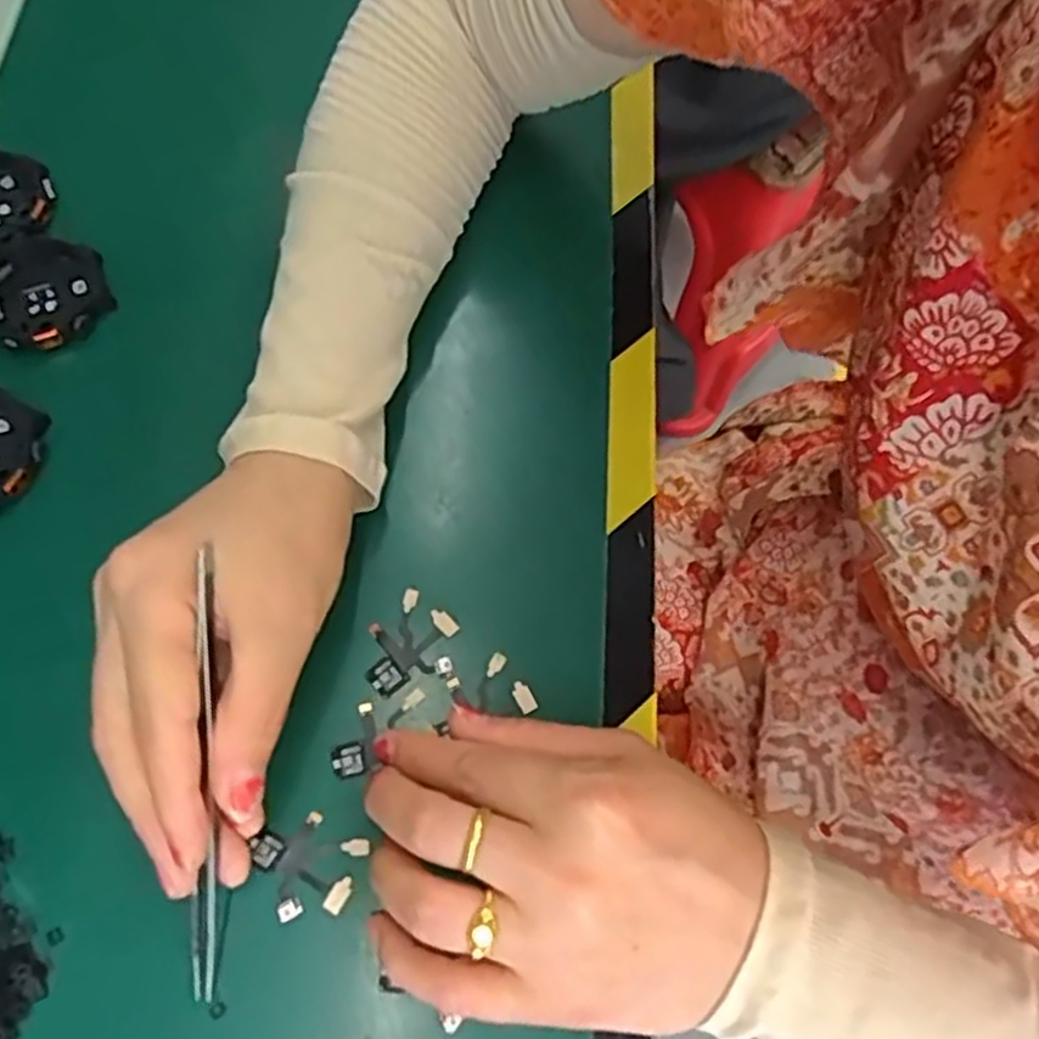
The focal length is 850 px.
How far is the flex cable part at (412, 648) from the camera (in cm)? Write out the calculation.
Edge pixels: (405, 589), (405, 688)
Real span: about 3.5 cm
Span in the image = 688 - 589 = 99 px
Distance = focal length * real span / span in the image = 850 * 3.5 / 99 = 30.1 cm
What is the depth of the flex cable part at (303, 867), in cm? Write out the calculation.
Edge pixels: (250, 850), (370, 850)
Real span: about 3.8 cm
Span in the image = 370 - 250 = 120 px
Distance = focal length * real span / span in the image = 850 * 3.8 / 120 = 26.9 cm
